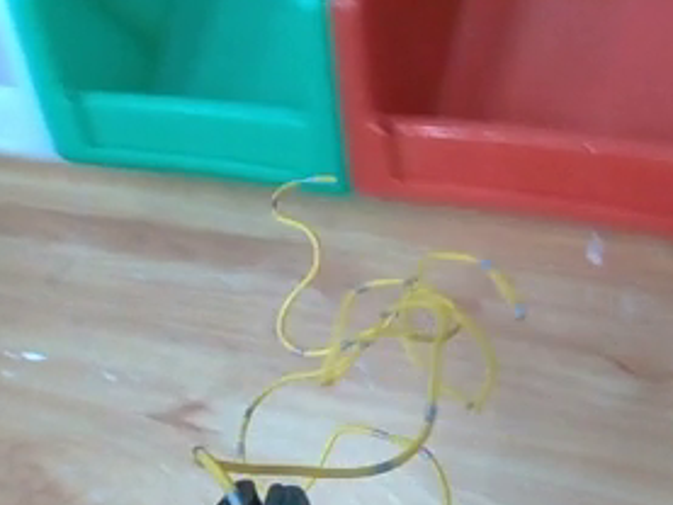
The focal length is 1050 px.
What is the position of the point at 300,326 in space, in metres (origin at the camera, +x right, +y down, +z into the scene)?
(-0.013, 0.027, 0.368)

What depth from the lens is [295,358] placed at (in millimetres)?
366

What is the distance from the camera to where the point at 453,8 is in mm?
374

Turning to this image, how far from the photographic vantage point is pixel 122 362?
0.391 m

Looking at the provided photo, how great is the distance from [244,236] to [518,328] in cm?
10.9

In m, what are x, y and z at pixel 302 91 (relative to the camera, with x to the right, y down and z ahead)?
(-0.013, -0.059, 0.394)

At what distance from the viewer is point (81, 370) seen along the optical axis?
39.8 cm

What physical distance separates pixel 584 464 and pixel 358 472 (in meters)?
0.074

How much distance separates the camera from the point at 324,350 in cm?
36.2

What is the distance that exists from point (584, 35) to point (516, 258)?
78 millimetres

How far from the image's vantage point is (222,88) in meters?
0.408

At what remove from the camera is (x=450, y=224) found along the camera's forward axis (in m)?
0.359

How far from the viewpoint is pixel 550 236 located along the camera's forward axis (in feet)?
1.132

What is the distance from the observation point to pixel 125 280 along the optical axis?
0.402 meters

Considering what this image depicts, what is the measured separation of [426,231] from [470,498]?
9.2 centimetres

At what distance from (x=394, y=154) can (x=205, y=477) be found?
0.433 ft

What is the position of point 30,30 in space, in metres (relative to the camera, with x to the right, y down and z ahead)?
(-0.105, -0.075, 0.365)
